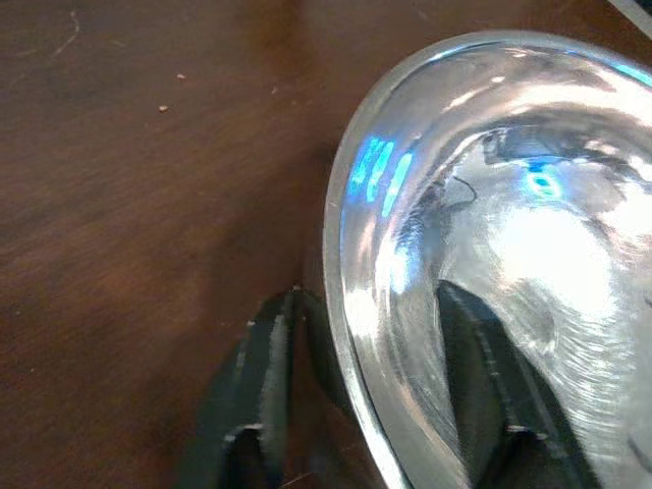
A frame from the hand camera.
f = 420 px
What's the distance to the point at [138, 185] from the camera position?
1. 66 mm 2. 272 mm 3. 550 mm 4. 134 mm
4
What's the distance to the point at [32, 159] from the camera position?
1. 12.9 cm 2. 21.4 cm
1
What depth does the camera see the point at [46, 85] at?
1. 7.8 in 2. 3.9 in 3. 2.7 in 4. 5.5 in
4
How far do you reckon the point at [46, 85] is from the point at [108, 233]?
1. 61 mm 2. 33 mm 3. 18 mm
1
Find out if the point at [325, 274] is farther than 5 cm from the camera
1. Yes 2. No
1
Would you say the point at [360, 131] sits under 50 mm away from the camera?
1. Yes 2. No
2
